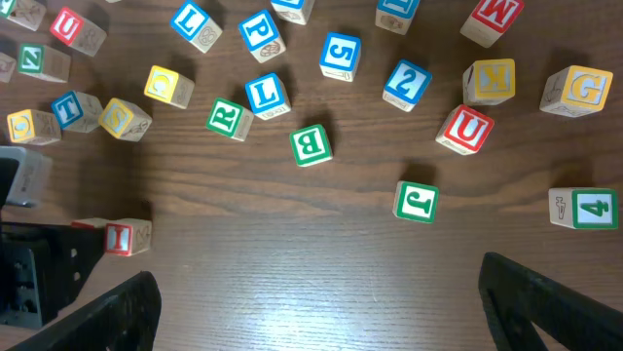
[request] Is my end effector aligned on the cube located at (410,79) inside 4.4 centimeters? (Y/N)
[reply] N
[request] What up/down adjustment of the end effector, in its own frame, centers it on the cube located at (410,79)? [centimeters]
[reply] up by 3.4 centimeters
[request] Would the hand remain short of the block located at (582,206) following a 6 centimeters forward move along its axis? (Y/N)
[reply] Y
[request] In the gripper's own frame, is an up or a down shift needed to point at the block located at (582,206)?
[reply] down
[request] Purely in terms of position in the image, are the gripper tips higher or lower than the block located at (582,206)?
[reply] lower
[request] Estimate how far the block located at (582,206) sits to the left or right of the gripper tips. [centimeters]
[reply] right by 20.9 centimeters
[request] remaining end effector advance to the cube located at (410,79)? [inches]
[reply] approx. 7.8 inches
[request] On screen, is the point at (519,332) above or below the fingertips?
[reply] below
